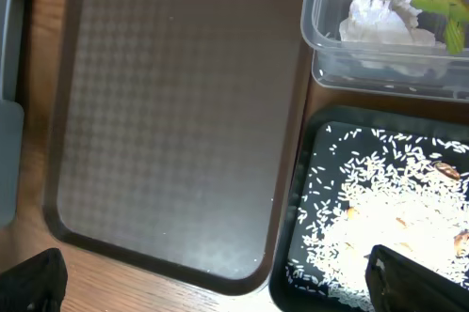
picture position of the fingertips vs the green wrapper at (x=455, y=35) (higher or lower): lower
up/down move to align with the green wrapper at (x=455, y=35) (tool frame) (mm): up by 66
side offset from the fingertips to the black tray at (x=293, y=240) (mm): right by 80
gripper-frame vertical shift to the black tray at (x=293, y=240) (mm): down by 121
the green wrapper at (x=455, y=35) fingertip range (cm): 18.2
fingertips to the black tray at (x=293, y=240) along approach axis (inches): 6.6
